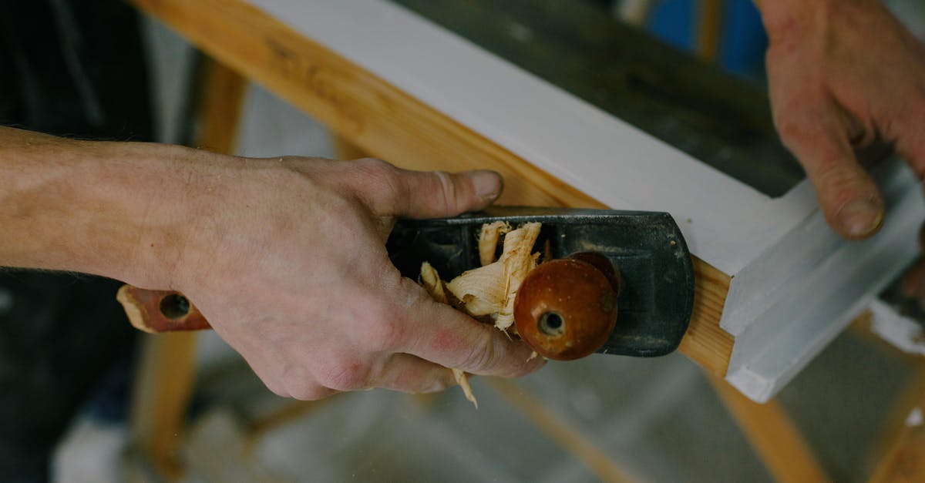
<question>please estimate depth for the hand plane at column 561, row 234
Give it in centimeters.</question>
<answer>46.7 centimeters</answer>
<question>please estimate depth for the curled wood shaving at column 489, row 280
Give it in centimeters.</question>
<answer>47.3 centimeters</answer>
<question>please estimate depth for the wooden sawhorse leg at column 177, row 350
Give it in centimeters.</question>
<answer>94.6 centimeters</answer>
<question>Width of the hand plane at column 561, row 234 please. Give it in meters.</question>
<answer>0.060 meters</answer>
